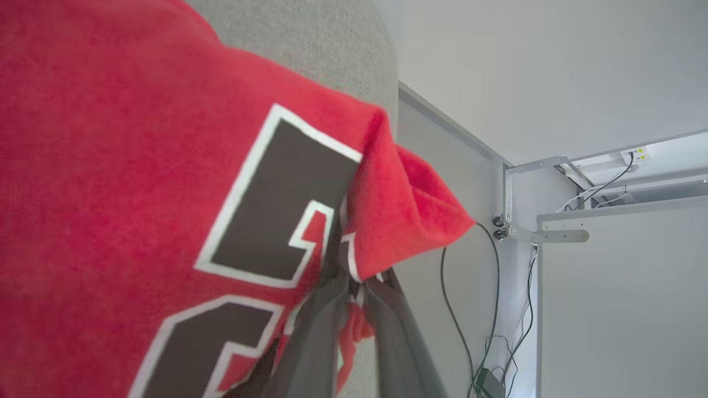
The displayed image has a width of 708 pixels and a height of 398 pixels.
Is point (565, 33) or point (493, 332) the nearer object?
point (565, 33)

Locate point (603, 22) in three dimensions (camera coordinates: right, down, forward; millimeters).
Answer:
(413, -323, 428)

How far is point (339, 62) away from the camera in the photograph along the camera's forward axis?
0.190 m

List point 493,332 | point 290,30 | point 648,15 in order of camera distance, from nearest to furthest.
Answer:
point 290,30 → point 648,15 → point 493,332

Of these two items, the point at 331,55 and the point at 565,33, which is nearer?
the point at 331,55

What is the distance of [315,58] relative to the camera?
17.5 centimetres

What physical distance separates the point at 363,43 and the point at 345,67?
3.9 centimetres

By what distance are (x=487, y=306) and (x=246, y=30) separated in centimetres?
94.1

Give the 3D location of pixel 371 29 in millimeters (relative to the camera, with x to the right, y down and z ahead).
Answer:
(15, -158, 226)

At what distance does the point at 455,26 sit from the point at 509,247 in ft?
2.573

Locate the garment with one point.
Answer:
[139, 166]

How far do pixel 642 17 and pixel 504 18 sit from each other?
21.9 cm

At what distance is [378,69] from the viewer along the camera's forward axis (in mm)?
219

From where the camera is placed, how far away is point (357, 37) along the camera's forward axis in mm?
209

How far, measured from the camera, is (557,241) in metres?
0.891

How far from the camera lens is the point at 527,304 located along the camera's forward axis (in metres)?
0.988

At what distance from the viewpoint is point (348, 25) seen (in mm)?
204

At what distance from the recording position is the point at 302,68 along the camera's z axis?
16.7 cm
